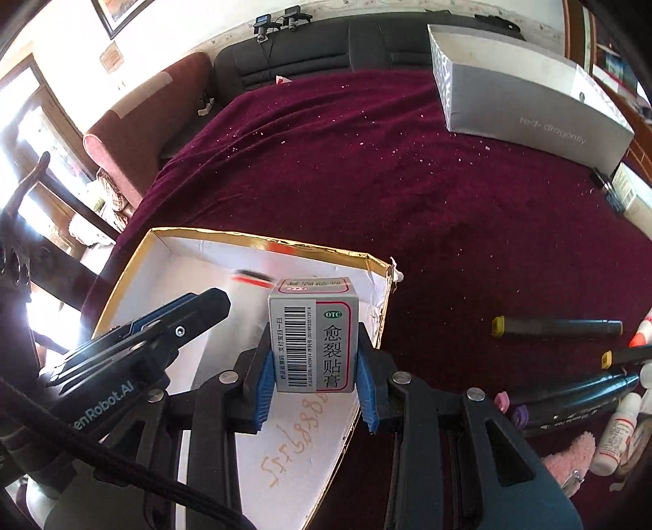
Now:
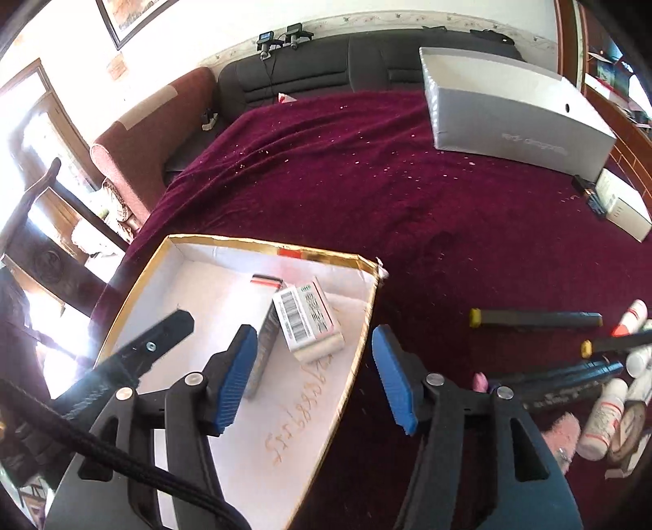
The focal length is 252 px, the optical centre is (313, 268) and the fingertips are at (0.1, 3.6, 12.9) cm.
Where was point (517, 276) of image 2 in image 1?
[537, 277]
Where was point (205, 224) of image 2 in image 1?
[194, 213]
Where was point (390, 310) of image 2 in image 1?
[402, 314]
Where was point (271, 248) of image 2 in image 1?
[264, 243]
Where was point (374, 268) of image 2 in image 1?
[386, 269]
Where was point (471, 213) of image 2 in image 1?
[488, 203]
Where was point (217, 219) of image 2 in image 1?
[208, 207]
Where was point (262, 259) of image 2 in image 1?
[254, 255]
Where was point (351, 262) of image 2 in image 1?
[358, 261]
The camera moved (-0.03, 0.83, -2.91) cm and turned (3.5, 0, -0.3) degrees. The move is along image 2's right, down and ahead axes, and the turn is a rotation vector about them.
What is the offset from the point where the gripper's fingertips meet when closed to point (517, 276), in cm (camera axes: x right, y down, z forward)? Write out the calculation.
Match in image 1: (537, 277)
Lens distortion: too large to triangulate
Depth ≈ 16.3 cm
Right of the camera ≈ 17.6 cm
Down from the camera ≈ 0.7 cm
From the fingertips = (right, down, depth) - fingertips = (17.6, 0.7, 16.3) - (0.1, 3.6, 12.9) = (17.5, -2.9, 3.4) cm
Would the fingertips close on that exact spot? no
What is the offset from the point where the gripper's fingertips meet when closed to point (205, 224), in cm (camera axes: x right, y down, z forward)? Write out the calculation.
Match in image 1: (194, 213)
Lens distortion: too large to triangulate
Depth ≈ 29.8 cm
Right of the camera ≈ -13.7 cm
Down from the camera ≈ -5.6 cm
From the fingertips = (right, down, depth) - fingertips = (-13.7, -5.6, 29.8) - (0.1, 3.6, 12.9) = (-13.8, -9.2, 16.9) cm
Would the fingertips close on that exact spot? no
